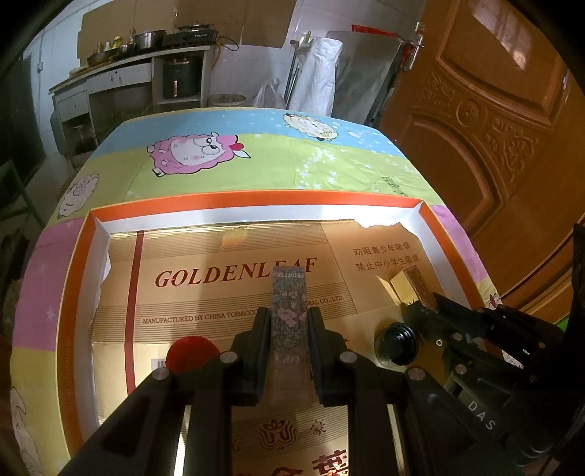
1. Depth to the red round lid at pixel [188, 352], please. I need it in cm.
Approx. 9.8 cm.
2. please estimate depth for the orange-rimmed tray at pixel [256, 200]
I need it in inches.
Approx. 6.1 in.
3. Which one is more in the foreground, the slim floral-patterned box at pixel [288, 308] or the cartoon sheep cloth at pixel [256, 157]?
The slim floral-patterned box.
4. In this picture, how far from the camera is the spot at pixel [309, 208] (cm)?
Approx. 17.4 cm.
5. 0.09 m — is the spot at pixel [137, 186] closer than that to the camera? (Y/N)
N.
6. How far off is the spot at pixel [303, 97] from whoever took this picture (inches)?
Approx. 40.2 in.
